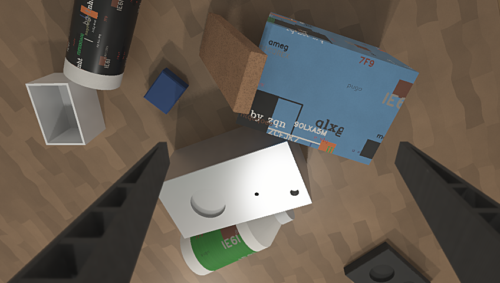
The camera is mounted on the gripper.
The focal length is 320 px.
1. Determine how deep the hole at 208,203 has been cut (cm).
0.3 cm
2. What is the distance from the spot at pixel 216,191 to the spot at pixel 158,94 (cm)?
11.5 cm
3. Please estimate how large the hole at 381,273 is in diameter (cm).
3.1 cm
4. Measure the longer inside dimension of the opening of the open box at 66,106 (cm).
6.0 cm
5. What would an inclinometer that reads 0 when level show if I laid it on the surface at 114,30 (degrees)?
44°
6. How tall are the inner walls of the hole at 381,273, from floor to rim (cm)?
0.5 cm
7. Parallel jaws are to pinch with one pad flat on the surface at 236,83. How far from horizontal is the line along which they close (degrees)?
24°
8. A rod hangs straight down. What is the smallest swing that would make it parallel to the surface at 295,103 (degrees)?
90°
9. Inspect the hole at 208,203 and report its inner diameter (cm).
3.4 cm
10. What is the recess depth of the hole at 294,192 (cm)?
0.5 cm
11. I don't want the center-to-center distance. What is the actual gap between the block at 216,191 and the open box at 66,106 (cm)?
8.1 cm
